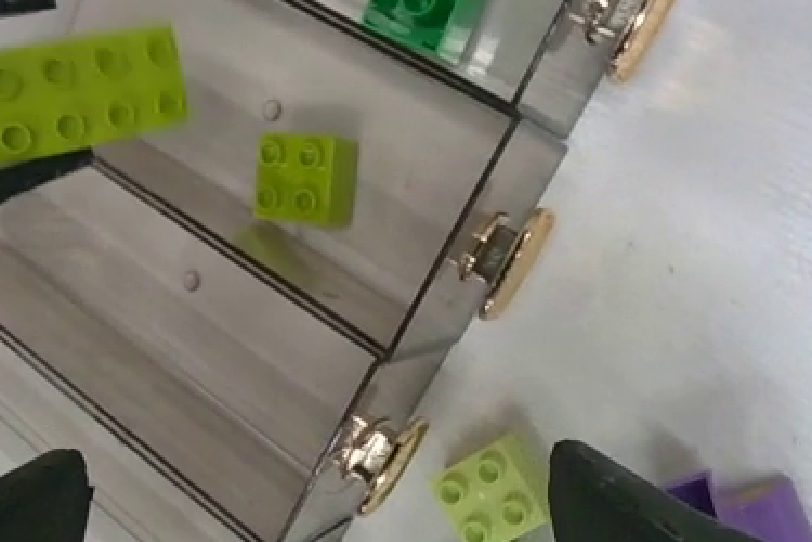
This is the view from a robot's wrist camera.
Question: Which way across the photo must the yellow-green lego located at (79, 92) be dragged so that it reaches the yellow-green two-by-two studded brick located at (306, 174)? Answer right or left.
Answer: right

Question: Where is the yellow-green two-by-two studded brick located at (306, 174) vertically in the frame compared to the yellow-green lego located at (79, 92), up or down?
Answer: down

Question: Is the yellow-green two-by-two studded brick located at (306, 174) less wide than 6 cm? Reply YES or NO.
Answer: YES.

